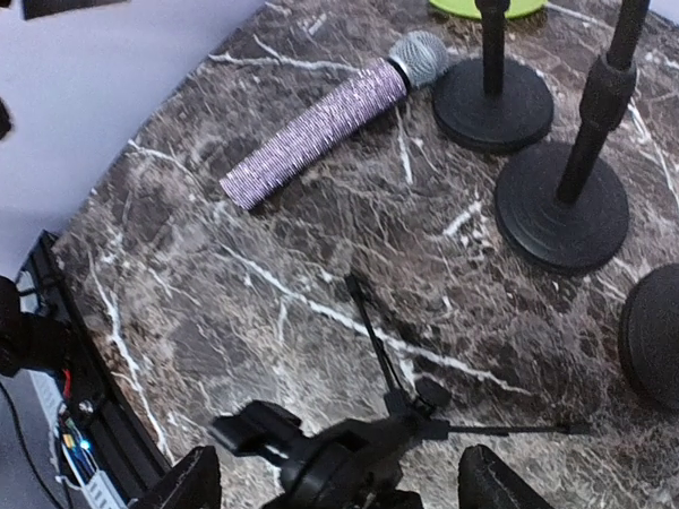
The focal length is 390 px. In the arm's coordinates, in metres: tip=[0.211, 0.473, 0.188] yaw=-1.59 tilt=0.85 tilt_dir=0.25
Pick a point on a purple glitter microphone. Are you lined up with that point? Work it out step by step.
Purple glitter microphone: at (418, 61)
Where the gripper would land, going straight down: (412, 434)
Gap right in the picture ≈ 0.036 m
Gap up in the picture ≈ 0.290 m
Picture right, in the arm's axes = (cos(yaw), sin(yaw)) = (cos(-1.59), sin(-1.59)) = (-0.019, -1.000)
Picture up, in the arm's axes = (-sin(yaw), cos(yaw)) = (1.000, -0.019)
Move = gap right × picture right + gap up × picture up = 0.036 × (-0.019, -1.000) + 0.290 × (1.000, -0.019) = (0.289, -0.042) m
Target = tip + move = (0.211, 0.473) + (0.289, -0.042) = (0.500, 0.431) m
Distance to move = √(0.289² + (-0.042)²) = 0.292 m
Lined up (within 0.02 m)? 0.292 ≥ 0.02, so no
